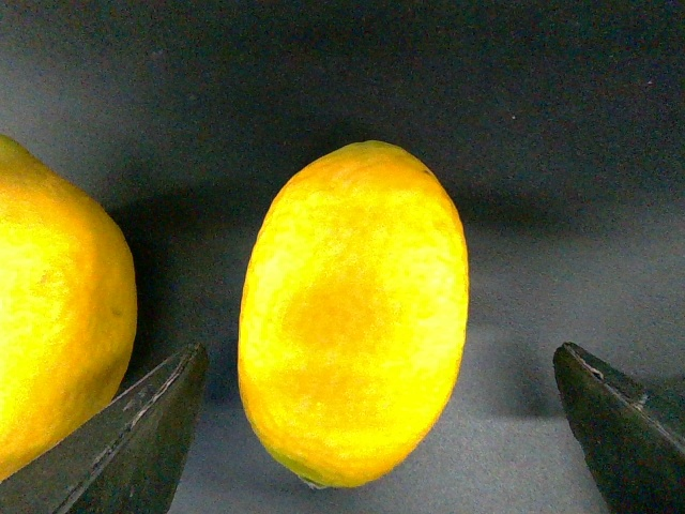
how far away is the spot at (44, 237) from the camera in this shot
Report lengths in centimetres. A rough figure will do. 9
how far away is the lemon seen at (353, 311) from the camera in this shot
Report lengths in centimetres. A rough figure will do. 8
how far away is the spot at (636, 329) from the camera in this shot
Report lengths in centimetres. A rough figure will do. 12
